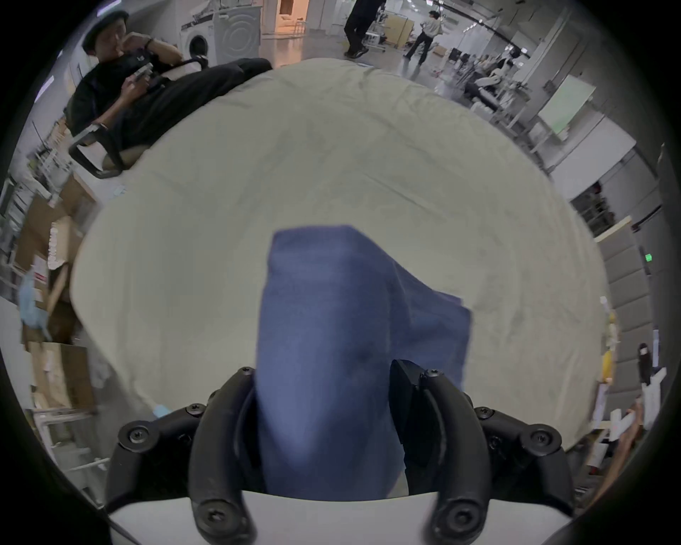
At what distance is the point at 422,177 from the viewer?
0.31 m

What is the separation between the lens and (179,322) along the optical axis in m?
0.20

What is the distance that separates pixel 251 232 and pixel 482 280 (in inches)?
13.33

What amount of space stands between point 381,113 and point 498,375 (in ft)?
1.89

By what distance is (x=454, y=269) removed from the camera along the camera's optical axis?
0.26 metres

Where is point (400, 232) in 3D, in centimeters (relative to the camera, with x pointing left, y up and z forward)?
(-8.1, 5.6, 26.2)

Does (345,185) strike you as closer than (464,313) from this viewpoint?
No

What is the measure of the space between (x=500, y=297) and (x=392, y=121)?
1.404ft

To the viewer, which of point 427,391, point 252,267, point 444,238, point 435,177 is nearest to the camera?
point 427,391

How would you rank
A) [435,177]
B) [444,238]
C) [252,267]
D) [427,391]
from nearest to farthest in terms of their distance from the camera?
[427,391]
[252,267]
[444,238]
[435,177]

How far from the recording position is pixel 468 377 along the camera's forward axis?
0.700 feet

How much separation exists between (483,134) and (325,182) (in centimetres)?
69.7

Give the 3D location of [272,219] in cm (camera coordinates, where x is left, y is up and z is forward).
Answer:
(8.7, 6.9, 24.2)

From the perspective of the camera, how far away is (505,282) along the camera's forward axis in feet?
0.89

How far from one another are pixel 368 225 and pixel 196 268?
23.1 centimetres

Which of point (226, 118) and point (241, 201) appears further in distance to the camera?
point (226, 118)

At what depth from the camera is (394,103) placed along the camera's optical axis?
0.42 m

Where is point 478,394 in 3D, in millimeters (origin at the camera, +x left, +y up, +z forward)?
(-193, -169, 207)

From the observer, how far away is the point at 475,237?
0.946ft

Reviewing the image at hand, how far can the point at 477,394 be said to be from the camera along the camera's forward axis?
0.21 metres

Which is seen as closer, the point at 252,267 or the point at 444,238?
the point at 252,267

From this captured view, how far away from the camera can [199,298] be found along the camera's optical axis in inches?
8.17

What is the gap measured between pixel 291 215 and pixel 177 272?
17.4cm
